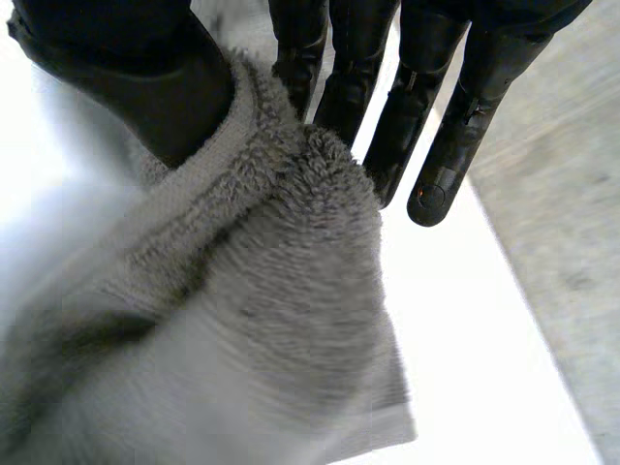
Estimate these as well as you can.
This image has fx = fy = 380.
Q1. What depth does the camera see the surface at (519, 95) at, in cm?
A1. It's roughly 56.0 cm from the lens.

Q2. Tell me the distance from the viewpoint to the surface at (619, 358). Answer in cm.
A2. Around 47.7 cm.

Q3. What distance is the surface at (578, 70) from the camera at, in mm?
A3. I'd estimate 511 mm.

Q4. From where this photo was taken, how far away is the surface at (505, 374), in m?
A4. 0.397 m from the camera.

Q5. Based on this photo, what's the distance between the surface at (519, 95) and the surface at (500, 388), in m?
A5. 0.420 m or so.

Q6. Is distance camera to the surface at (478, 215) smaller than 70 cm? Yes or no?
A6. Yes.

